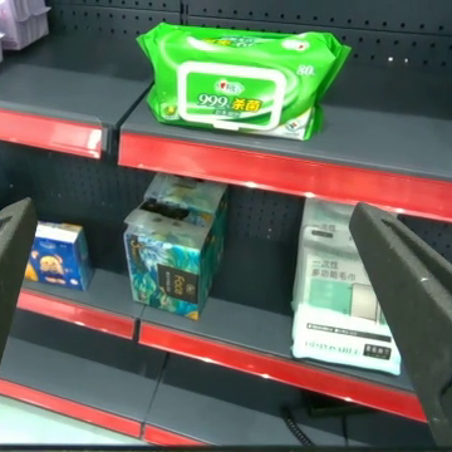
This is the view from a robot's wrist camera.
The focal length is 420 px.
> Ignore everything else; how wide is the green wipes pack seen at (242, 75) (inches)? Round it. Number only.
4
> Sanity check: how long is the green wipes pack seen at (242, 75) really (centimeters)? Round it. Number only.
18
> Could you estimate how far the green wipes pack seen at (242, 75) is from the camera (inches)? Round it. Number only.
17
